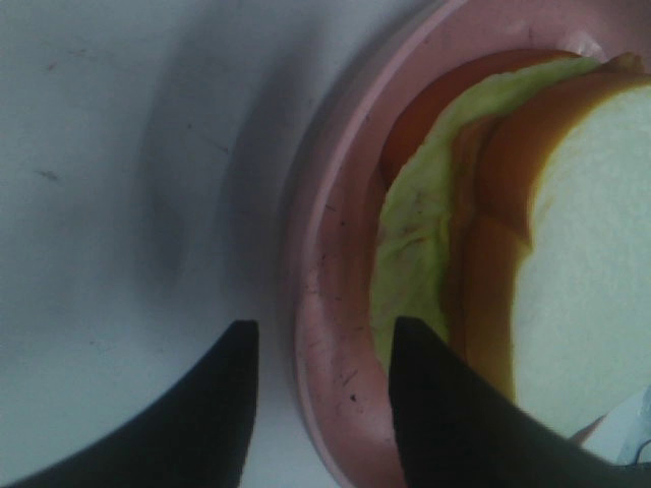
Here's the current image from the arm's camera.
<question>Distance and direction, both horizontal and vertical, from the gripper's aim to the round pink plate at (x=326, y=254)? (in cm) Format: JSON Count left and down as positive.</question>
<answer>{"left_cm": -0.1, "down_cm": -0.4}</answer>
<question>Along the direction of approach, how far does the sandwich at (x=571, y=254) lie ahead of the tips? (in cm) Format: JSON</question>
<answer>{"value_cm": 4.3}</answer>
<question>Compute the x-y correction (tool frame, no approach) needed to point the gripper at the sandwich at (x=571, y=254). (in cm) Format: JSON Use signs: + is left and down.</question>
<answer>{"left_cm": -7.8, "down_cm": -0.6}</answer>
